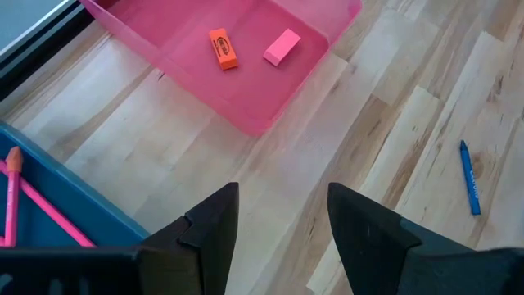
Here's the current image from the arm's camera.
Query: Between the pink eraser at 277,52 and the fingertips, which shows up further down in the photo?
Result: the fingertips
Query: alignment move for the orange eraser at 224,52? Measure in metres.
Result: left: 0.057, up: 0.057
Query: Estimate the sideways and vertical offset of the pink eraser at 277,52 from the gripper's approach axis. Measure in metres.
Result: right: 0.005, up: 0.057
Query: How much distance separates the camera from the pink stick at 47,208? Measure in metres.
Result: 0.246
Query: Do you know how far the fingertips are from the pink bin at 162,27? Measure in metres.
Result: 0.300
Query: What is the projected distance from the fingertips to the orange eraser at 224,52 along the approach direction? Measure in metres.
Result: 0.235
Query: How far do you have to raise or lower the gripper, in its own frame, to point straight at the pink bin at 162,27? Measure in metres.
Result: up: 0.086
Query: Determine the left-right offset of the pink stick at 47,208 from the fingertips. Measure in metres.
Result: left: 0.213
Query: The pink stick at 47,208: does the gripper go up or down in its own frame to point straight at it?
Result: down
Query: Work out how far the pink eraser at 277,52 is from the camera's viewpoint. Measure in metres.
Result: 0.320
